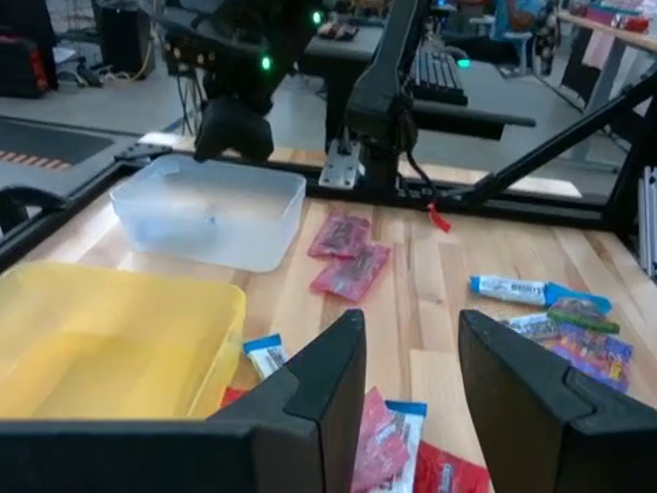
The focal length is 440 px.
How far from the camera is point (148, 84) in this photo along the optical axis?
4084 millimetres

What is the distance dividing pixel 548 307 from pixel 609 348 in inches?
2.92

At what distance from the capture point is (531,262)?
53.8cm

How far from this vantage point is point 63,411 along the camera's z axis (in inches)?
13.22

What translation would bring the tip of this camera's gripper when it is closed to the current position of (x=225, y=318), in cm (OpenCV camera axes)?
(-10.5, 3.9, 26.7)

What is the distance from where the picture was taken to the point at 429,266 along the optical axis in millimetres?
519

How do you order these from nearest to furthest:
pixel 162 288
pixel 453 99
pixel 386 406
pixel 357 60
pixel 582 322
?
pixel 386 406 → pixel 162 288 → pixel 582 322 → pixel 357 60 → pixel 453 99

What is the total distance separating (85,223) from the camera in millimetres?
550

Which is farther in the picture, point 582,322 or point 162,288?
point 582,322

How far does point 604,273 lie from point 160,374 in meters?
0.512

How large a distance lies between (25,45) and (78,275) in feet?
12.607

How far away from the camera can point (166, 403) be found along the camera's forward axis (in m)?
0.345

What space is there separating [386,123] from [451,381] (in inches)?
13.06

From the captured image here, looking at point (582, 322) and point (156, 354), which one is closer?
point (156, 354)

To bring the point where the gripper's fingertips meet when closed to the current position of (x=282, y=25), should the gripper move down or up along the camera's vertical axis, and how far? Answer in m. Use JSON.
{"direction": "up", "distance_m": 0.208}

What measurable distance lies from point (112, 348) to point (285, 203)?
26.4 centimetres

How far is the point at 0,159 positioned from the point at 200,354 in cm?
288.9

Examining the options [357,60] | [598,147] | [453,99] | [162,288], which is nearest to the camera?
[162,288]

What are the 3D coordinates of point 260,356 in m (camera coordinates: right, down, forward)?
(-0.055, 0.092, 0.374)

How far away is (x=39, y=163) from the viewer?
264.8 centimetres

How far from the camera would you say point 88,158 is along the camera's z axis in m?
2.750

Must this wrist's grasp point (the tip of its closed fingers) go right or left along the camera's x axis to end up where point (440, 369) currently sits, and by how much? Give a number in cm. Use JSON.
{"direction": "right", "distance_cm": 7.8}

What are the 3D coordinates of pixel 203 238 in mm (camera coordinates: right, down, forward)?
(-131, -8, 484)

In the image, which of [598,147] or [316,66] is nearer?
[316,66]

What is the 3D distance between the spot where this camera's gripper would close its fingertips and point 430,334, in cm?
32.9

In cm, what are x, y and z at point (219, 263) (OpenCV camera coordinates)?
(-11.7, 1.9, 49.7)

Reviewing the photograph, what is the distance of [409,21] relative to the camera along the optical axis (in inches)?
21.02
